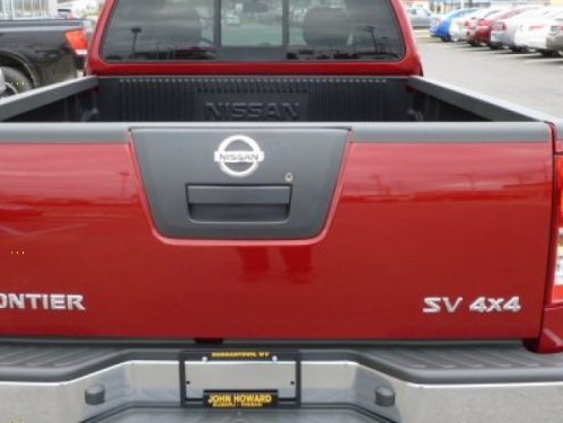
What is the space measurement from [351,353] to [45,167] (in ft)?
3.67

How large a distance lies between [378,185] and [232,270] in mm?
516

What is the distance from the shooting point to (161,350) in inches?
95.5

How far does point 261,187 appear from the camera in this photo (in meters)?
2.33

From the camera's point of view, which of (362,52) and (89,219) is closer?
(89,219)

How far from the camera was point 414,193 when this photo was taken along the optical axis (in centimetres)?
232

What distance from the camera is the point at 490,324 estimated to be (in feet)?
8.07

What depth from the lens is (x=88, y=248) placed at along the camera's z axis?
232 centimetres

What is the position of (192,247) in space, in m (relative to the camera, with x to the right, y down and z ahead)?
(-0.27, 0.11, 2.33)

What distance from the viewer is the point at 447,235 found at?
235 cm

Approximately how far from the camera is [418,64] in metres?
4.35

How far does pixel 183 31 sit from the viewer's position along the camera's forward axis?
14.4ft

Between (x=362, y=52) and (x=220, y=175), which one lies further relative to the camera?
(x=362, y=52)

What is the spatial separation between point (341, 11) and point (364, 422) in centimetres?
263

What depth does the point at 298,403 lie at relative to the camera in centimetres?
244

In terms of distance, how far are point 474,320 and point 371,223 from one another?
1.53ft

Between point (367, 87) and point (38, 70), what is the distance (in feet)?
24.7

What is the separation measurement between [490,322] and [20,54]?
9.62m

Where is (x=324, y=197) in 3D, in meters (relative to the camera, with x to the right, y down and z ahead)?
(0.13, -0.04, 2.33)

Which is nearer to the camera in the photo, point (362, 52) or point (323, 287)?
point (323, 287)

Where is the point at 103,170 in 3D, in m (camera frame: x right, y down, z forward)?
(-0.54, -0.12, 2.29)
